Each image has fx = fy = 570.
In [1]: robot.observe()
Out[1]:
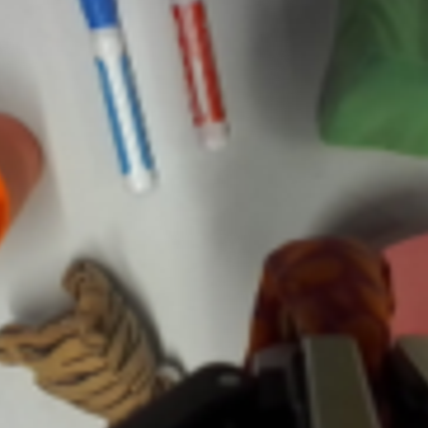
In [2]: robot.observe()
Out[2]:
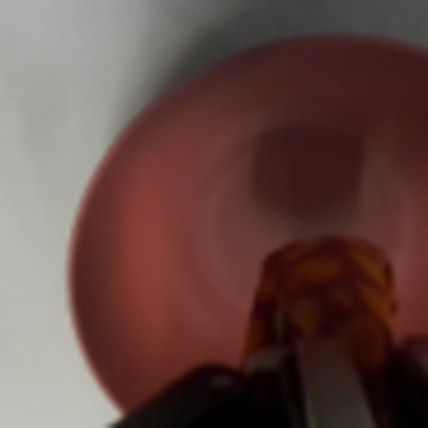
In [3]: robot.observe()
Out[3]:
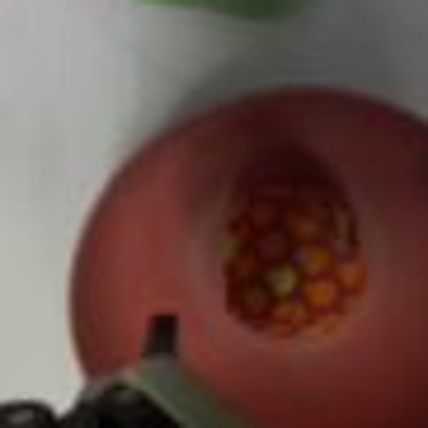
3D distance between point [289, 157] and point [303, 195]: 2.3 centimetres
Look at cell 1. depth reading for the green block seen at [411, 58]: 28.1 centimetres
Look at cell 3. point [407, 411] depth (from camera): 24.6 centimetres
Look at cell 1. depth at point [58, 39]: 33.2 centimetres
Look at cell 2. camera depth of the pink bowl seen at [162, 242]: 23.6 centimetres
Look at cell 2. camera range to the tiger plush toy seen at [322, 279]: 13.8 centimetres
